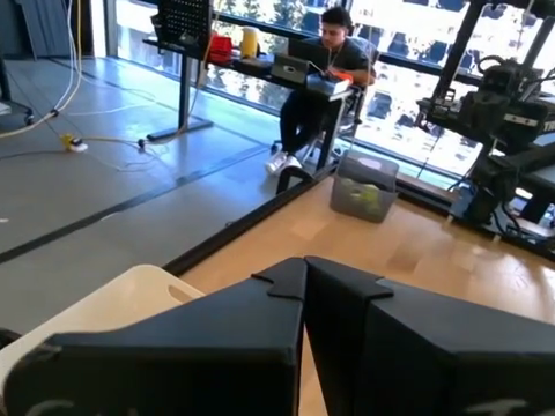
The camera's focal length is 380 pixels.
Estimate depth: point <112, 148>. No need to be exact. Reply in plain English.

2.8 m.

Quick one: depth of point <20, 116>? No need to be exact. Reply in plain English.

3.0 m, roughly.

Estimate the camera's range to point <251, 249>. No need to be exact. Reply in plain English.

Estimated at 0.7 m.

